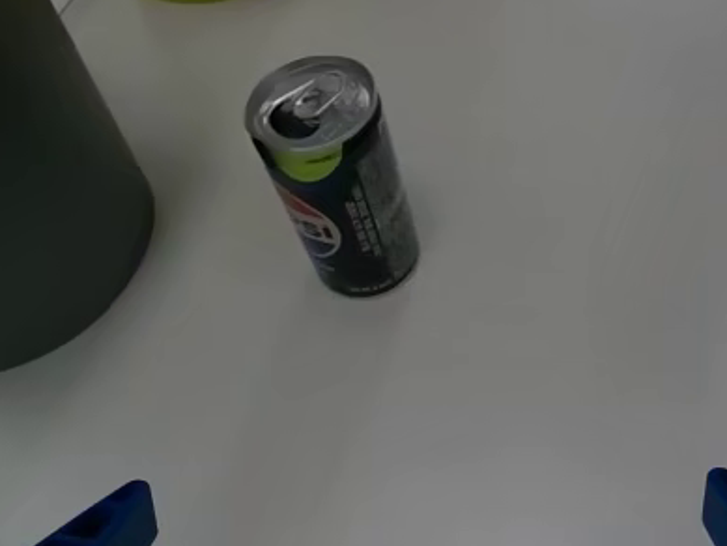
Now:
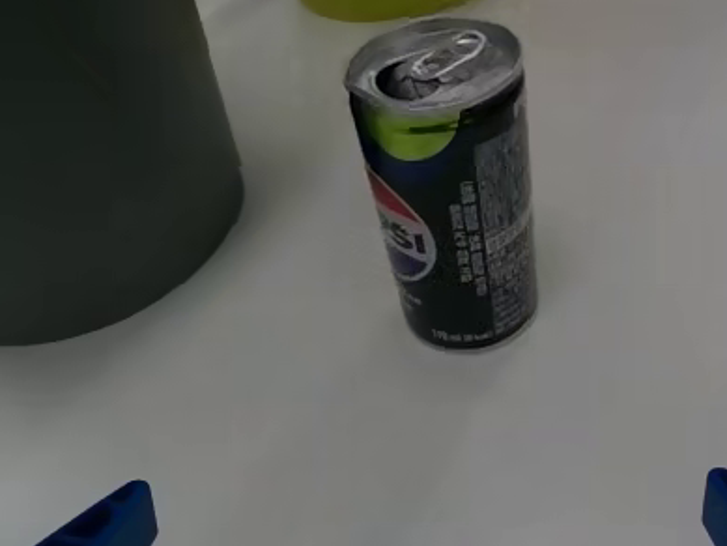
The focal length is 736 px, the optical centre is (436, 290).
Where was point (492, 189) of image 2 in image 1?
[373, 186]
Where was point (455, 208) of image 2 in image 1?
[350, 205]
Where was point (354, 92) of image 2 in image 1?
[256, 137]
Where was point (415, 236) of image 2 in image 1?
[323, 228]
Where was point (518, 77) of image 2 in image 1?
[377, 104]
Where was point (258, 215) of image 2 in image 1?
[171, 213]
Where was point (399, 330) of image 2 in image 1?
[316, 289]
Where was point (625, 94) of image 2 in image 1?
[452, 48]
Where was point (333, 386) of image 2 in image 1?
[279, 345]
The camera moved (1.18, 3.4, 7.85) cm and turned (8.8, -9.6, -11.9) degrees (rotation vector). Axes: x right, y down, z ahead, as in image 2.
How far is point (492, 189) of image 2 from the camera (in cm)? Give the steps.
Same point in image 1: (373, 186)
Lens distortion: small
Without the rotation = (373, 186) rotated by (-8.8, 9.6, 11.9) degrees = (507, 301)
Shift in y = 301 - 189 = 112 px
Pixels from centre = 301 - 290 = 11 px
Depth = (focal length * move down - pixels from centre * move ahead) / shift = (736 * 3.4 - 11 * 7.85) / 112 = (2502.4 - 86.35) / 112 = 2416.05 / 112 = 21.6 cm
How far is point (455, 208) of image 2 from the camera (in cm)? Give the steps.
Same point in image 1: (350, 205)
Lens distortion: small
Without the rotation = (350, 205) rotated by (-8.8, 9.6, 11.9) degrees = (481, 315)
Shift in y = 315 - 208 = 107 px
Pixels from centre = 315 - 290 = 25 px
Depth = (focal length * move down - pixels from centre * move ahead) / shift = (736 * 3.4 - 25 * 7.85) / 107 = (2502.4 - 196.25) / 107 = 2306.15 / 107 = 21.6 cm
